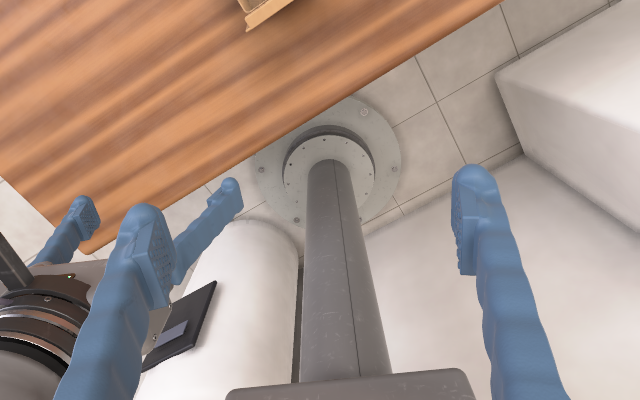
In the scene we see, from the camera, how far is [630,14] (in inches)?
44.33

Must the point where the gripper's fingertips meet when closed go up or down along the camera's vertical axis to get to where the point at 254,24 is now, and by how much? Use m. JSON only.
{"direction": "up", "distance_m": 0.184}

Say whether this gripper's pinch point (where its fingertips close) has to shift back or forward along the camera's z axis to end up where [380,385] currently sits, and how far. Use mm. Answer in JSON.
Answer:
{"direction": "forward", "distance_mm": 313}

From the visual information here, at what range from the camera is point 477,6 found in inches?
20.91

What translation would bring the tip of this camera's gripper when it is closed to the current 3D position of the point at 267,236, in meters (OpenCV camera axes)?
(-0.197, 0.134, 1.324)

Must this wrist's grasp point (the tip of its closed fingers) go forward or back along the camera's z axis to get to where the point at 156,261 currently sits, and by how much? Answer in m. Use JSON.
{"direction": "back", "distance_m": 0.031}

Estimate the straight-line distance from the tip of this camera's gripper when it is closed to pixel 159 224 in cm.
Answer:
6.4

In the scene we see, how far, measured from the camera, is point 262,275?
1.288 metres

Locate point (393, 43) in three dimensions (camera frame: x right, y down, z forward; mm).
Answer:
(104, -221, 551)

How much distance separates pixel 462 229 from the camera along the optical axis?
0.446 feet

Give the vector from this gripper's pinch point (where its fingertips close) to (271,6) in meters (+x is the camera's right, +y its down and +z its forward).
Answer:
(-0.043, -0.199, 0.211)

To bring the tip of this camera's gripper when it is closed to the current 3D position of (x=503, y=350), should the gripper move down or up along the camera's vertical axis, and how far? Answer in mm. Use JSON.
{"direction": "down", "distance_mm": 27}

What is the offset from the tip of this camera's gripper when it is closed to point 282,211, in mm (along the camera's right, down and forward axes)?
(-141, 38, 1340)

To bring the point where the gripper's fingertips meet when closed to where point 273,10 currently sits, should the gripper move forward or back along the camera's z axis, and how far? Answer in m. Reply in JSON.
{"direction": "forward", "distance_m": 0.214}

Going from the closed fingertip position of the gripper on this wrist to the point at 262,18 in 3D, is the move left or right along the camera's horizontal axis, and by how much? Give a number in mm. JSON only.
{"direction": "left", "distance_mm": 53}

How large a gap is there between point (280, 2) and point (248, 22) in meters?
0.038

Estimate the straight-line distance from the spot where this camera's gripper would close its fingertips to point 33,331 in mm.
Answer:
140

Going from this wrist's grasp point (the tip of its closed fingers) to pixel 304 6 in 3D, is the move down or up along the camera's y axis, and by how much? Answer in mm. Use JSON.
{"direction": "up", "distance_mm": 268}
